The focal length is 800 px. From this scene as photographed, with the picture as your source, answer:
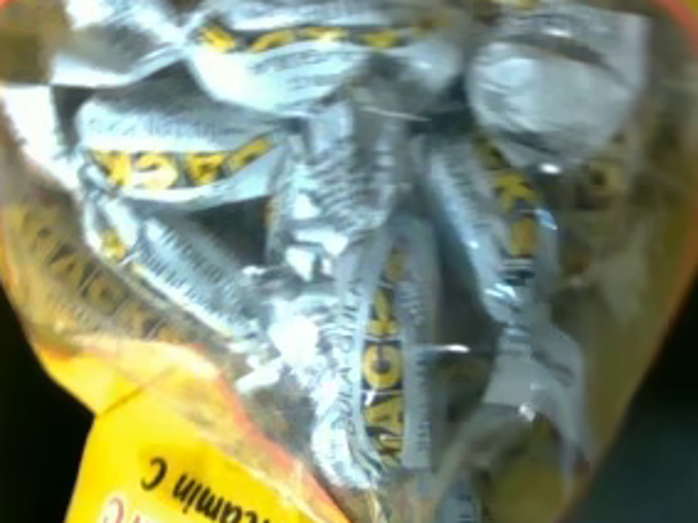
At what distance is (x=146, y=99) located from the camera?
9.6 cm

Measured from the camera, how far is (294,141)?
3.58 inches

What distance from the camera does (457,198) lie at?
3.40 inches

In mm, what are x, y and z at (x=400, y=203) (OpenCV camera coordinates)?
(6, -6, 87)

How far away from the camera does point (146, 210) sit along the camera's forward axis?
3.86 inches

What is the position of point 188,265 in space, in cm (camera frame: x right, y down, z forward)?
(-1.8, 0.1, 9.6)

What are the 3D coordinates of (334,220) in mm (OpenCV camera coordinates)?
(-1, -4, 88)

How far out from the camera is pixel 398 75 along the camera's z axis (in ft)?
0.289

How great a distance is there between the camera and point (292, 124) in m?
0.091

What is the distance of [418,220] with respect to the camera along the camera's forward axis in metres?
0.086

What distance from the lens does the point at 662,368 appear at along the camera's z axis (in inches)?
5.56

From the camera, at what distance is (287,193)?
91 mm

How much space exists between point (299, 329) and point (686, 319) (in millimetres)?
83

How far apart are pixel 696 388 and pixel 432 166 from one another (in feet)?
0.268
